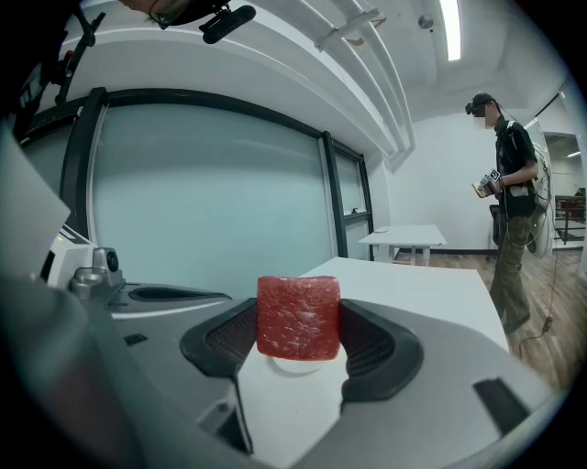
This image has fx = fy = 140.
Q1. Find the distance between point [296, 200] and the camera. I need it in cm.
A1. about 103.5 cm

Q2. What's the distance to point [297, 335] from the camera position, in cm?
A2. about 8.3 cm

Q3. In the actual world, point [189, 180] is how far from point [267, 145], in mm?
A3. about 559 mm

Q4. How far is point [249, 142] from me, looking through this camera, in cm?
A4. about 75.9 cm

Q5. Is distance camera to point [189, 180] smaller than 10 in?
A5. no

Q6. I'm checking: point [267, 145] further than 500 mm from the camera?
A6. yes

